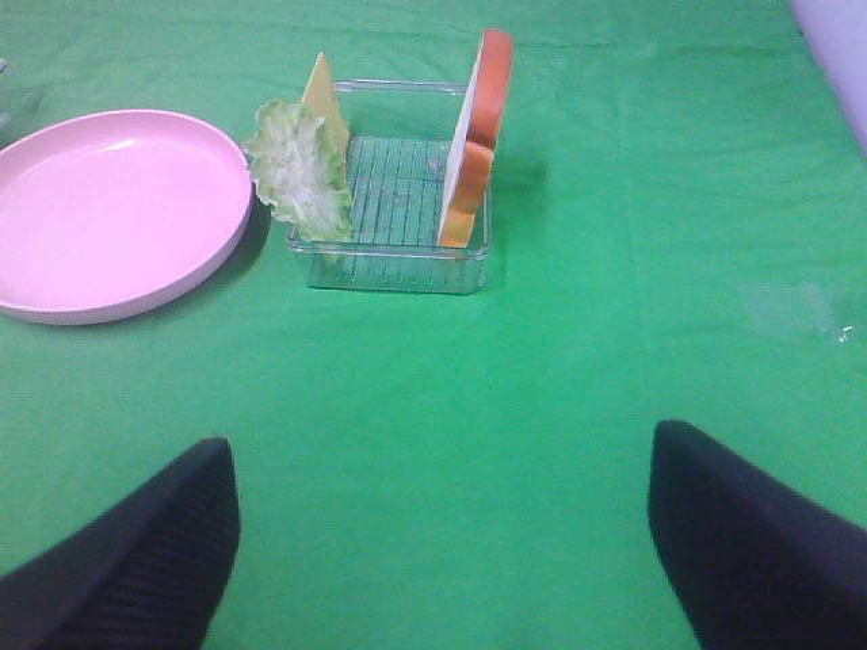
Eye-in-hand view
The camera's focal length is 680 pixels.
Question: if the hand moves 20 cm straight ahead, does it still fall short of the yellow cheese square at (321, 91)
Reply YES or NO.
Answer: YES

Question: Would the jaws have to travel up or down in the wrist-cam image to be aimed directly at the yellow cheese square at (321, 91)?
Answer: up

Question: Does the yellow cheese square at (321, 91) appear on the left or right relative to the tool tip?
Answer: left

